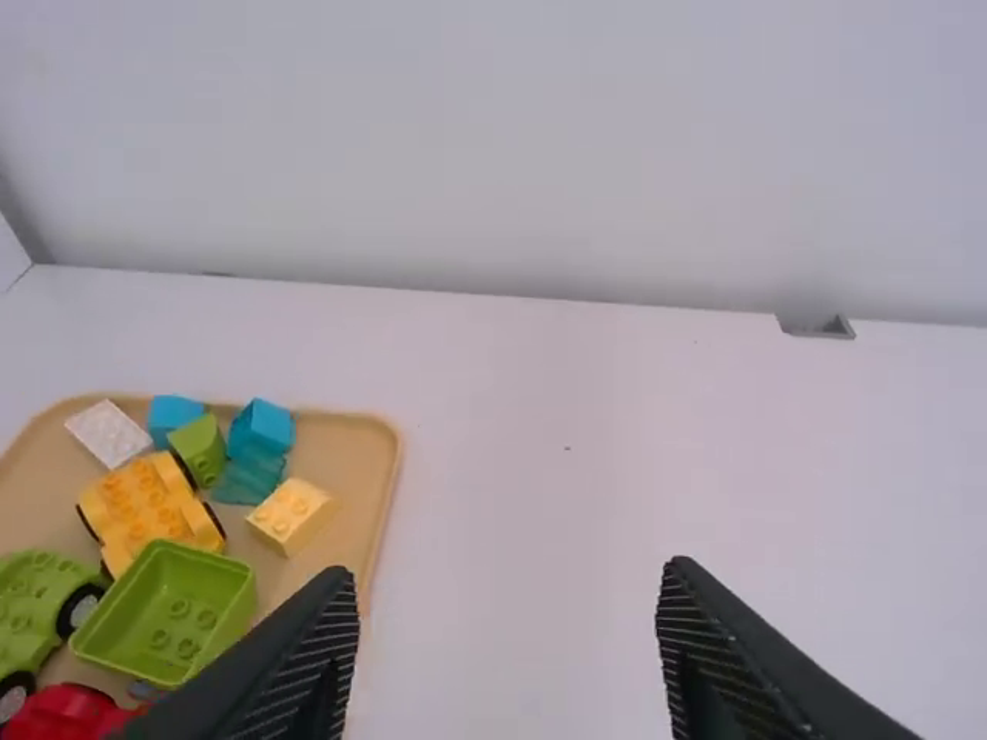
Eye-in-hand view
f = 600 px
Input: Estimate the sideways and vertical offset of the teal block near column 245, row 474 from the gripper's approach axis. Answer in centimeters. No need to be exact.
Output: 17 left / 16 down
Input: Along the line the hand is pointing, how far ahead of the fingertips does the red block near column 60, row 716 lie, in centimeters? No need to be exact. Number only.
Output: 11
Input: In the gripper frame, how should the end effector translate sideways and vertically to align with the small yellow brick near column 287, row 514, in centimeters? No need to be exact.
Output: 13 left / 16 down
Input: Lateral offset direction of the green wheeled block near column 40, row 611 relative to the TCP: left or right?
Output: left
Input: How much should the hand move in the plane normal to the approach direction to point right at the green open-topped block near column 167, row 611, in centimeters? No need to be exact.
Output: 18 left / 18 down
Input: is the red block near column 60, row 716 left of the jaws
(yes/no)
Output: Yes.
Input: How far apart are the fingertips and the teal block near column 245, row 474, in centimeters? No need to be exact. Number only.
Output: 34
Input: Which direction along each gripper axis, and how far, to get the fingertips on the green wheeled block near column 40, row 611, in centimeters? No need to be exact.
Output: 24 left / 17 down / 15 forward
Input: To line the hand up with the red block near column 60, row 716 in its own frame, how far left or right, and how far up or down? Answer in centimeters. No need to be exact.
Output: 20 left / 19 down
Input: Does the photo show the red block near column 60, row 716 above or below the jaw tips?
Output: Below.
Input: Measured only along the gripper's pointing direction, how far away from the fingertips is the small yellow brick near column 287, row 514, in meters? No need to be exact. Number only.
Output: 0.22
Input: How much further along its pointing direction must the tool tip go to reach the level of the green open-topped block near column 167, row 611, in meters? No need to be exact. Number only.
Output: 0.16
